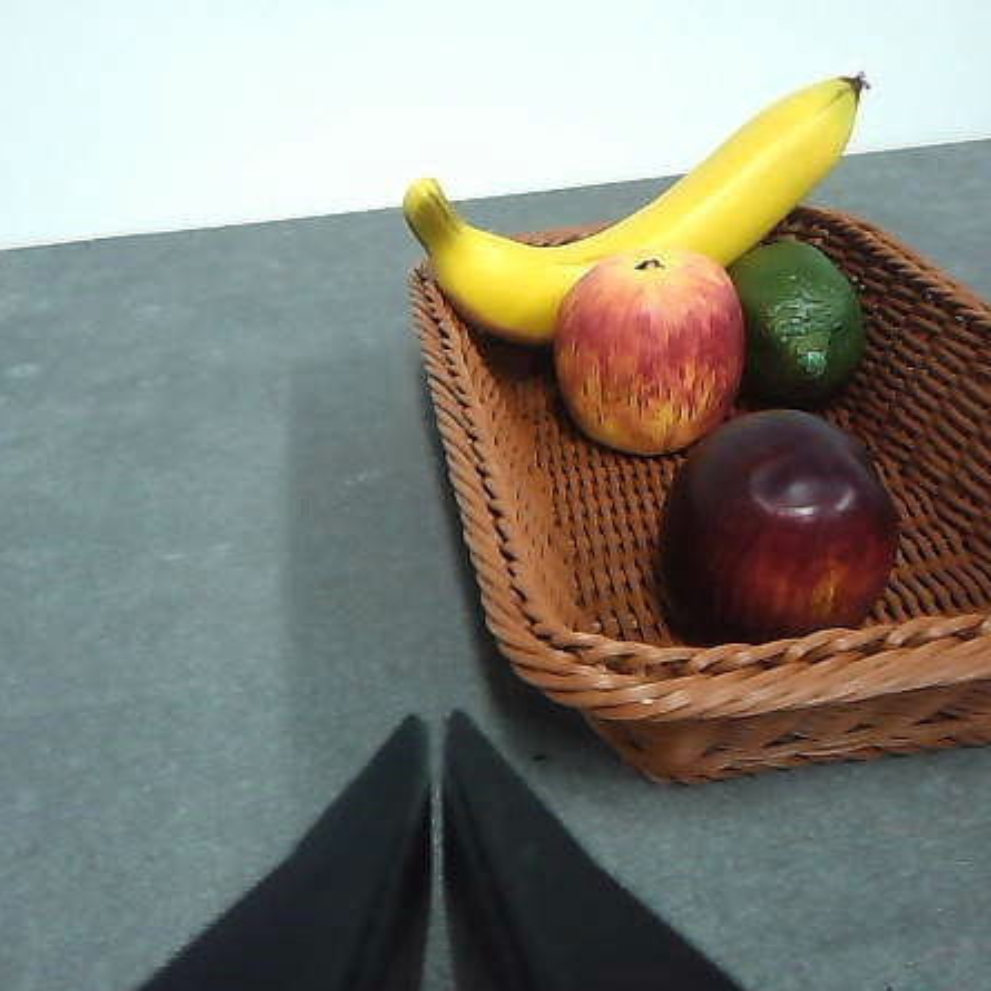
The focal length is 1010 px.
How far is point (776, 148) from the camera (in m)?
0.399
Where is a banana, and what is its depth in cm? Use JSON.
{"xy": [506, 286], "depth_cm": 39.1}
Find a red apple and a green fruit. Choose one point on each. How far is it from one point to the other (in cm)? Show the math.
Red apple: at (651, 332), depth ≈ 34.3 cm
Green fruit: at (800, 299), depth ≈ 37.4 cm
Gap across the image ≈ 6.4 cm
Depth gap = 37.4 - 34.3 = 3.1 cm
Total distance = √(gap across the image² + depth gap²) = √(6.4² + 3.1²) = 7.1 cm
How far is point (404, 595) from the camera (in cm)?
33.6
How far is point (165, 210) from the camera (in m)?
0.686
